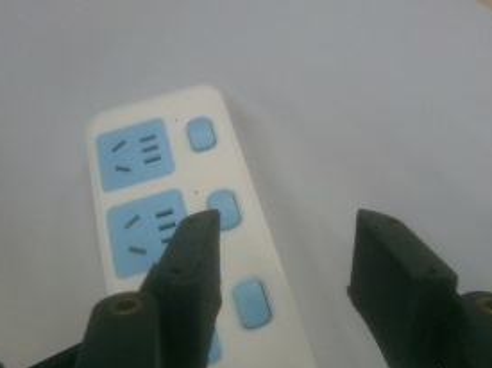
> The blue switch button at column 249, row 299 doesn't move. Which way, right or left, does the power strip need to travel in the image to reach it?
right
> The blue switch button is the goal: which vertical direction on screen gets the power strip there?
down
